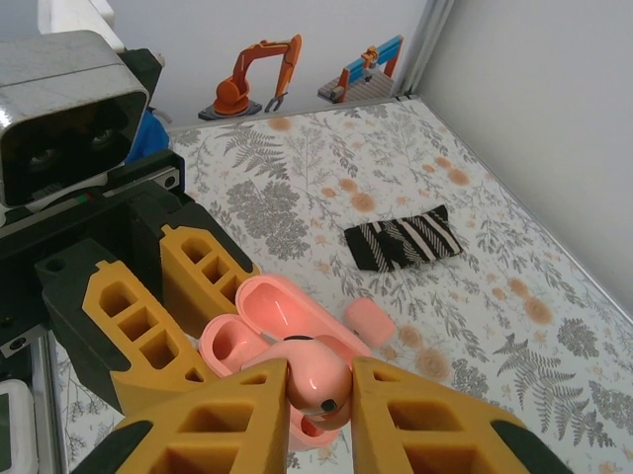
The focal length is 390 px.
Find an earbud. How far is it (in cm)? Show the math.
Position in the image: (319, 377)
Endpoints: (289, 400), (330, 349)
Size in the image = √((330 − 289)² + (400 − 349)²) = 65 px
True size ≈ 1.4 cm
Depth = focal length × true size / size in the image = 390 × 1.4 / 65 = 8.4 cm
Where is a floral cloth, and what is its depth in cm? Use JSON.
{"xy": [501, 321], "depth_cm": 52.2}
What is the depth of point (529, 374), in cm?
48.1
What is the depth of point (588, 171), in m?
0.618
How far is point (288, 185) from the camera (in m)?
0.605
